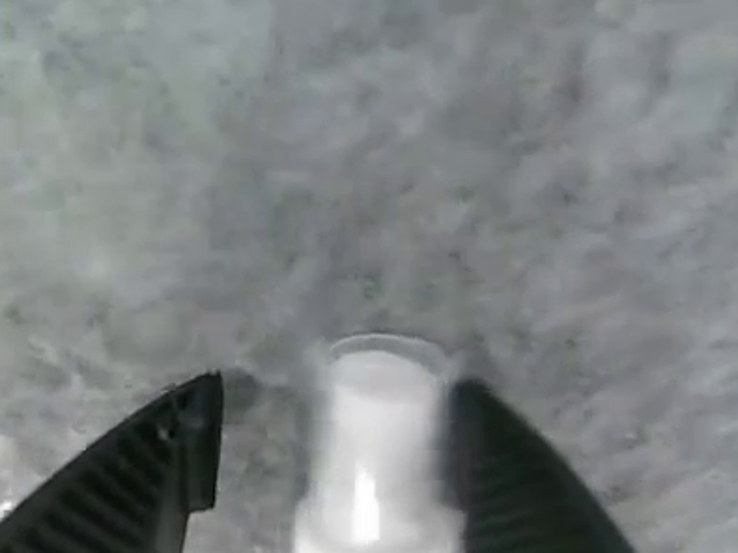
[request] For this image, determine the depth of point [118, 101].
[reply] Roughly 4.2 inches from the viewpoint.
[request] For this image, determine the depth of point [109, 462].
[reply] Roughly 4.1 inches from the viewpoint.
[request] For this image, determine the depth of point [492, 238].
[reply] Roughly 4.5 inches from the viewpoint.
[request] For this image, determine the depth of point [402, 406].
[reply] Roughly 4.6 inches from the viewpoint.
